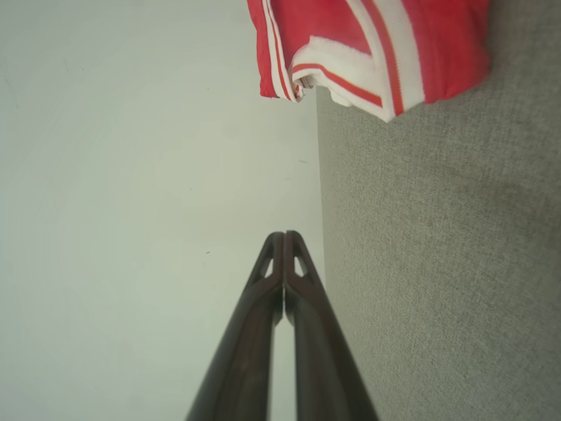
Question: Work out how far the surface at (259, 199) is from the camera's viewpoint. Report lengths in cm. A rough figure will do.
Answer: 57 cm

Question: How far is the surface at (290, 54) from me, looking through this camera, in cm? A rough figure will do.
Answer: 16 cm

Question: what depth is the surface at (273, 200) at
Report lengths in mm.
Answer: 573 mm

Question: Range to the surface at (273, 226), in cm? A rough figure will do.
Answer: 58 cm

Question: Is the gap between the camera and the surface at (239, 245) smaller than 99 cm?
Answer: Yes

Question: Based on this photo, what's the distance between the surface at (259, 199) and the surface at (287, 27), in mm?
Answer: 426 mm

